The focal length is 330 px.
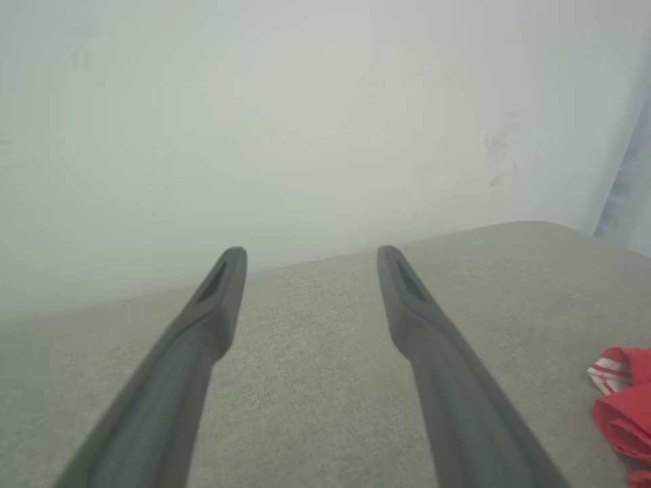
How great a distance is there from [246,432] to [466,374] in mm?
201

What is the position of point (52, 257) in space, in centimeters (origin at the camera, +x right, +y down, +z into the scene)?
(-38.7, 2.0, 46.1)

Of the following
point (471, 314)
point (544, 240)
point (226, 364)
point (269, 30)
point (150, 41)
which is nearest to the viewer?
point (226, 364)

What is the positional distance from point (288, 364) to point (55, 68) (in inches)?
17.30

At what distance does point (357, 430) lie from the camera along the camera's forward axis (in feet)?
0.733

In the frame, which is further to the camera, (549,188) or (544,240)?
(549,188)

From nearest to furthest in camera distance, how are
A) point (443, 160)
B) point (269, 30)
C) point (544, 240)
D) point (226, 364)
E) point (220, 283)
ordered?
point (220, 283)
point (226, 364)
point (269, 30)
point (544, 240)
point (443, 160)

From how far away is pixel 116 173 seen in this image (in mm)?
451

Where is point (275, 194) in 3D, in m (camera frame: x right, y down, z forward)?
(-0.084, -0.083, 0.554)

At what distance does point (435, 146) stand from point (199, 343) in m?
0.648

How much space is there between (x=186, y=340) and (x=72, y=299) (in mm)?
555

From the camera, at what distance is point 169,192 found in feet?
1.600

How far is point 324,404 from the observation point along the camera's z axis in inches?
9.47

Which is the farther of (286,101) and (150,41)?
(286,101)

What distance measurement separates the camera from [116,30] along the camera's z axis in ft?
1.272

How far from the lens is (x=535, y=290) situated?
14.77 inches

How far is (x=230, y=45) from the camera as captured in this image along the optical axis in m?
0.441

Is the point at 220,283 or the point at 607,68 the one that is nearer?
the point at 220,283

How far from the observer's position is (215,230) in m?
0.537

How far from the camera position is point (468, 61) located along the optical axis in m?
0.590

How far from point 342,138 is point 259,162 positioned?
0.477 feet

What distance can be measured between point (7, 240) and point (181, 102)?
300 mm

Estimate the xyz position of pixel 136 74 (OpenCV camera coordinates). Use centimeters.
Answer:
(-24.2, -21.8, 41.3)
